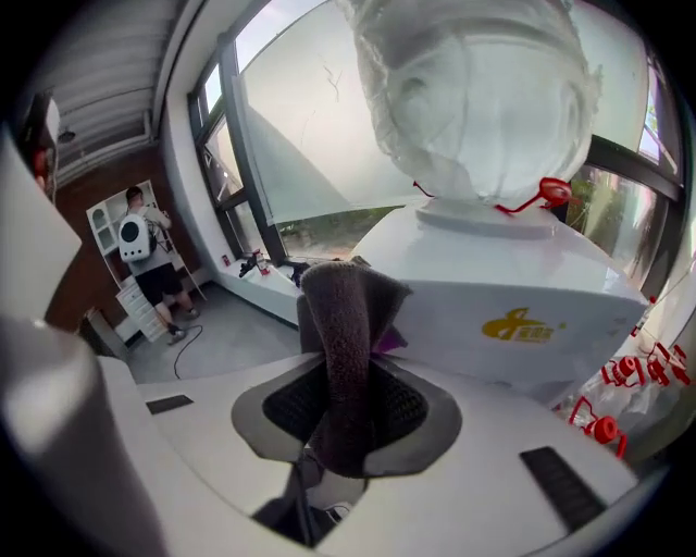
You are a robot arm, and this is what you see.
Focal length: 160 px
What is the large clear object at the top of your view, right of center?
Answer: It looks like a big clear water bottle turned upside down on a dispenser.
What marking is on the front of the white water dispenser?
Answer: A yellow logo with lettering
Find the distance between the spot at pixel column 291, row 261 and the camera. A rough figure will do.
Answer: Approximately 133 centimetres
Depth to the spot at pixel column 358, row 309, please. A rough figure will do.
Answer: Approximately 9 centimetres
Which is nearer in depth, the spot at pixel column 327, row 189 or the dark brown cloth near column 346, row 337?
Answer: The dark brown cloth near column 346, row 337
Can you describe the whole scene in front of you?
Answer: You are in a bright room with large windows, where your gripper is near a dark cloth and a white water dispenser. On the left, a person wearing a white backpack-like device stands near a white shelf and drawers. Bottles with red caps and handles are gathered on the right.
